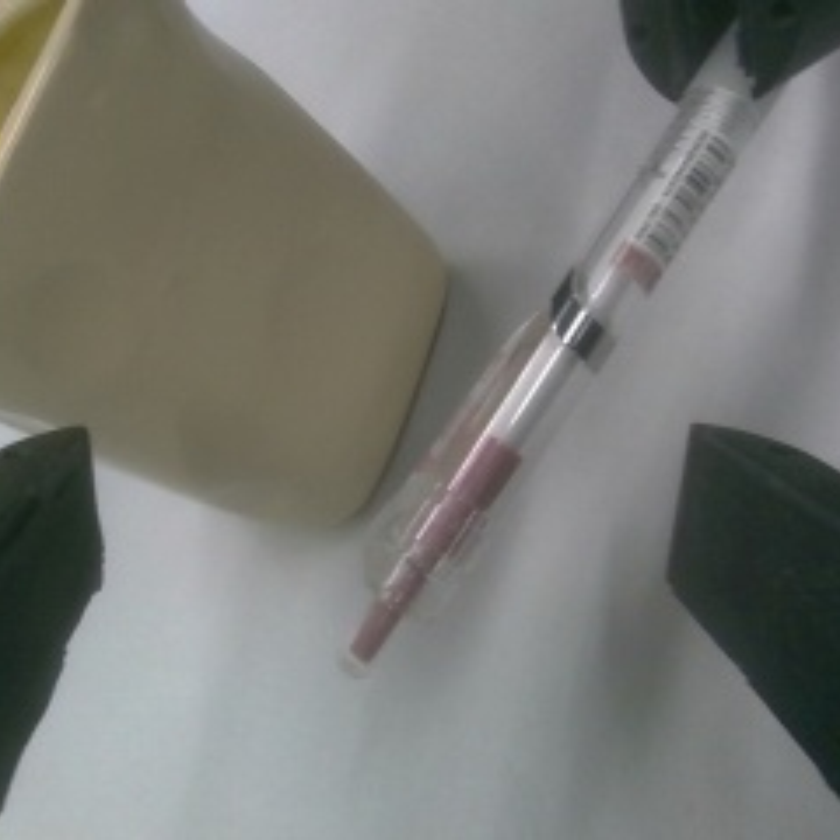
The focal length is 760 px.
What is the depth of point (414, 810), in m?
0.149
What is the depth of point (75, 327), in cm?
12.1
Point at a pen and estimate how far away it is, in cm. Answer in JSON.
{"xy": [432, 519], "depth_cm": 11.4}
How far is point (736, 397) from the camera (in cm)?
13.7
